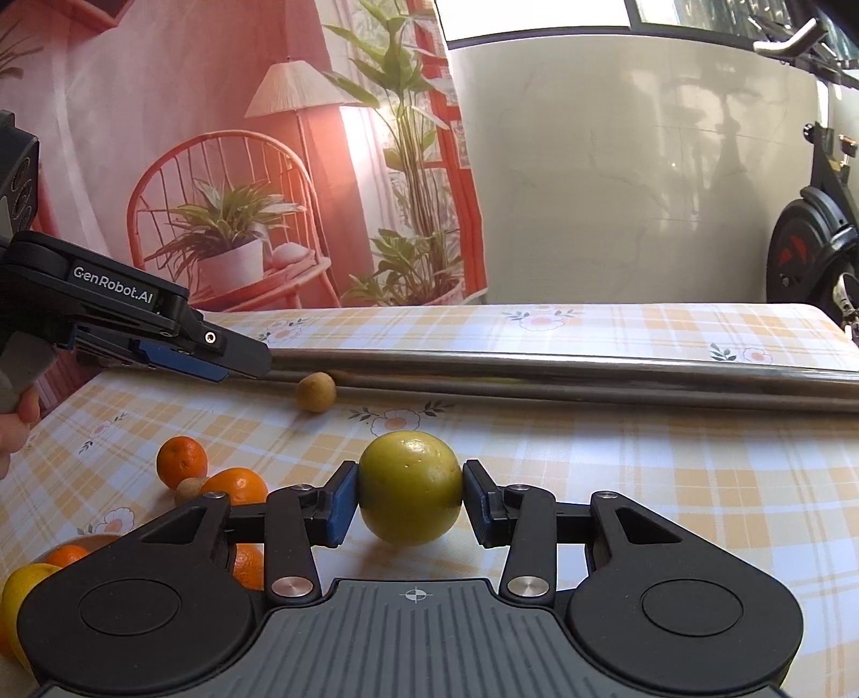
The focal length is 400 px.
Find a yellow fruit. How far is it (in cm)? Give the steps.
Position in the image: (317, 391)
Endpoints: (316, 372), (316, 412)
Size in the image = 412 − 372 = 40 px
Real size ≈ 2.7 cm
Depth = focal length × real size ÷ size in the image = 400 × 2.7 ÷ 40 = 27.0 cm
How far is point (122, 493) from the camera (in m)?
0.23
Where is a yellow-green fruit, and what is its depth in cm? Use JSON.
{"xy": [409, 473], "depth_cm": 12.4}
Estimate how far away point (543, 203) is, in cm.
111.8
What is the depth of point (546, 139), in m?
1.01
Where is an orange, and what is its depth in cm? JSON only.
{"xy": [183, 459], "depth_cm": 21.4}
